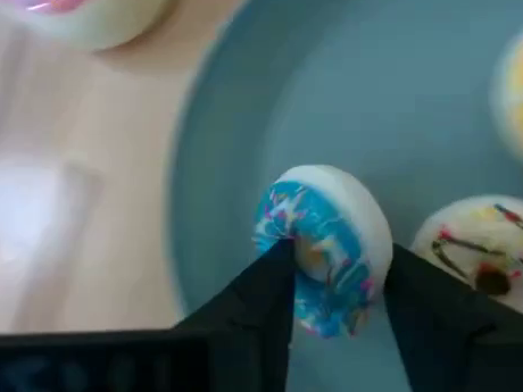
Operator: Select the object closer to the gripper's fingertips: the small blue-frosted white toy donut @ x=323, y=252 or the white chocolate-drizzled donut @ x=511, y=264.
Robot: small blue-frosted white toy donut
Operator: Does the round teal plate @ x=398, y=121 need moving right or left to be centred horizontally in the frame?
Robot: left
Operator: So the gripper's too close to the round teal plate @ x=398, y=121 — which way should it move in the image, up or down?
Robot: down
